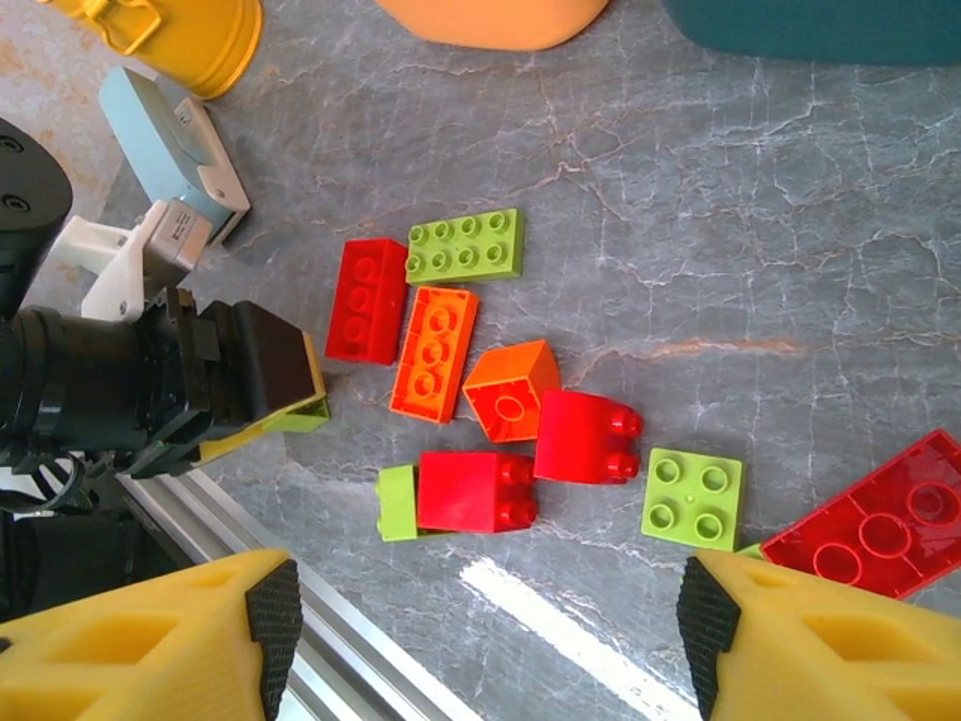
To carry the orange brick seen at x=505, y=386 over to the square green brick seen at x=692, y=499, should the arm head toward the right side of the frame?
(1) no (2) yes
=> 2
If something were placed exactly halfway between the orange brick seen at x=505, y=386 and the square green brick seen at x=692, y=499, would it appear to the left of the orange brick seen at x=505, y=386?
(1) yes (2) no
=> 2
